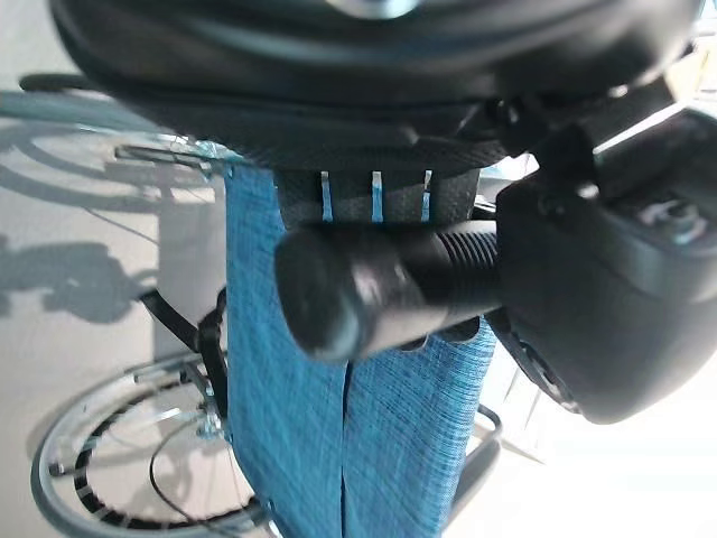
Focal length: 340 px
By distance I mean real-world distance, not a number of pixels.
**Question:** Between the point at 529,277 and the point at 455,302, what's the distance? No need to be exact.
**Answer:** 2 centimeters

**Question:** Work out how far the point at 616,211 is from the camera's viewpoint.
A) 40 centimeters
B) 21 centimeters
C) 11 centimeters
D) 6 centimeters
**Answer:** D)

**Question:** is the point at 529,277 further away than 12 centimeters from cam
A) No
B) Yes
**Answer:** A)

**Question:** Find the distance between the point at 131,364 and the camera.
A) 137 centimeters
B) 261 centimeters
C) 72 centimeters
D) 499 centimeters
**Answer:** C)

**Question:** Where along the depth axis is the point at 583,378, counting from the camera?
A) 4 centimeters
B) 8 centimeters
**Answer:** B)

